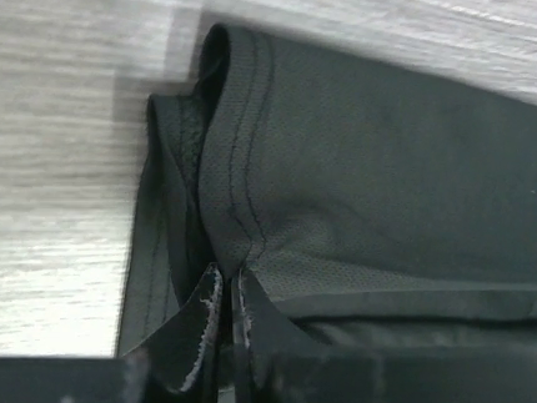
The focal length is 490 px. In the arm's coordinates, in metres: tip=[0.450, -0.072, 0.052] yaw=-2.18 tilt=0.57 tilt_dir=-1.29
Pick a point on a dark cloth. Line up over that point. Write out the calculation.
Dark cloth: at (410, 208)
Spot straight below the gripper: (201, 235)
Gap right in the picture ~ 0.093 m
Gap up in the picture ~ -0.006 m (measured in the arm's xy plane; from this camera angle, the point appears above the landing spot)
Picture right, in the arm's axes = (cos(yaw), sin(yaw)) = (cos(-2.18), sin(-2.18)) = (-0.572, -0.820)
Picture up, in the arm's axes = (-sin(yaw), cos(yaw)) = (0.820, -0.572)
Move = gap right * picture right + gap up * picture up = 0.093 * (-0.572, -0.820) + (-0.006) * (0.820, -0.572) = (-0.058, -0.073) m
New position = tip + move = (0.450, -0.072) + (-0.058, -0.073) = (0.392, -0.145) m
Distance to move = sqrt((-0.058)**2 + (-0.073)**2) = 0.093 m
Lined up already (within 0.02 m)? 0.093 >= 0.02, so no
